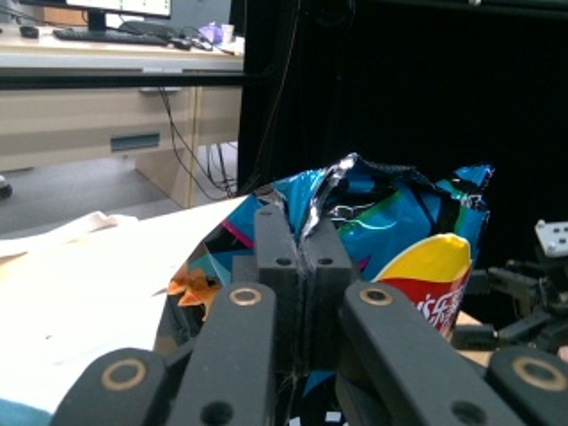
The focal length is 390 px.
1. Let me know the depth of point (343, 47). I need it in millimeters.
Approximately 1451 mm.
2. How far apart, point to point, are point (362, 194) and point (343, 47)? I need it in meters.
About 1.465 m apart.
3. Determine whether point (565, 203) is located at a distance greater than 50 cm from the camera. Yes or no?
yes
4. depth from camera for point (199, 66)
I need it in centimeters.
I'd say 151.0 cm.
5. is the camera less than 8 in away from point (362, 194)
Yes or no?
yes
